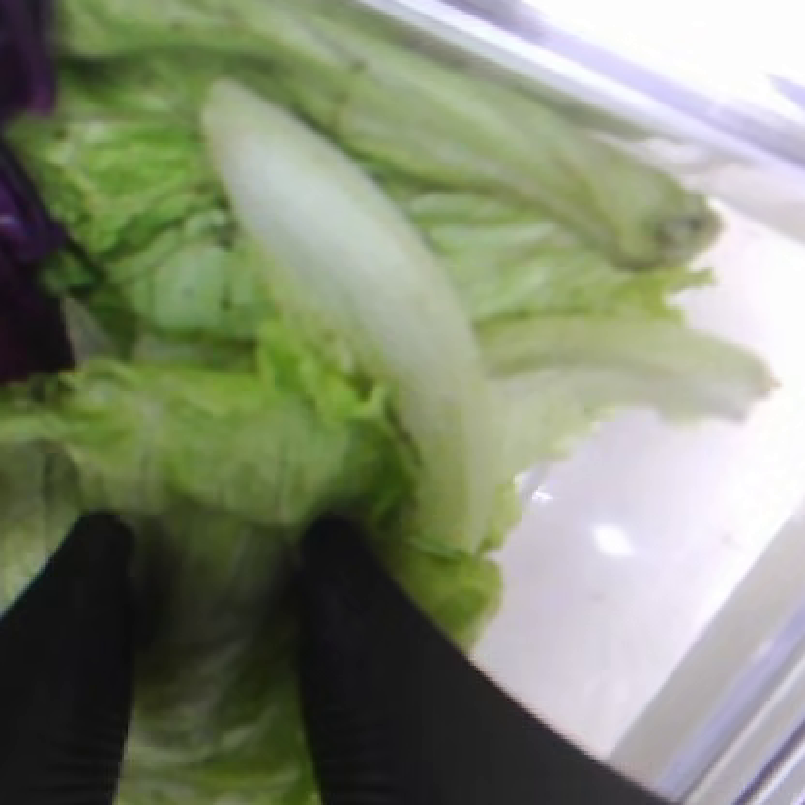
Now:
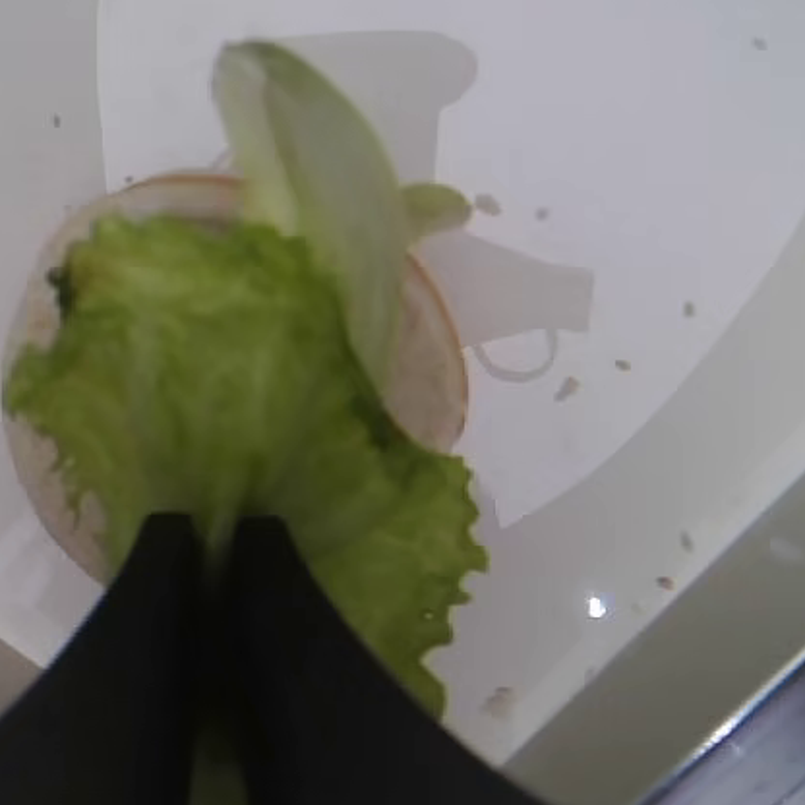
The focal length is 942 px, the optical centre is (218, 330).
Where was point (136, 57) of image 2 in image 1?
out of view
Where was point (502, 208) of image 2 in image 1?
out of view
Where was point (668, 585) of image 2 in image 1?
out of view
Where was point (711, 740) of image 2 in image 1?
out of view
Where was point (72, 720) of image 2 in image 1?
on the gripper
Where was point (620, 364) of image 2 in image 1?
out of view
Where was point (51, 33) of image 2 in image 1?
out of view
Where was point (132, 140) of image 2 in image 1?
out of view
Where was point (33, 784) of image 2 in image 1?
on the gripper
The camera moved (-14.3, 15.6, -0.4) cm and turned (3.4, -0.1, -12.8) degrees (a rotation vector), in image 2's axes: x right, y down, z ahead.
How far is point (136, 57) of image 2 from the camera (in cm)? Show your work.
Match in image 1: out of view, so can't triangulate
Depth by eye ~ 18.1 cm
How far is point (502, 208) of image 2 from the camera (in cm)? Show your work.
Match in image 1: out of view, so can't triangulate
Depth by eye ~ 17.7 cm
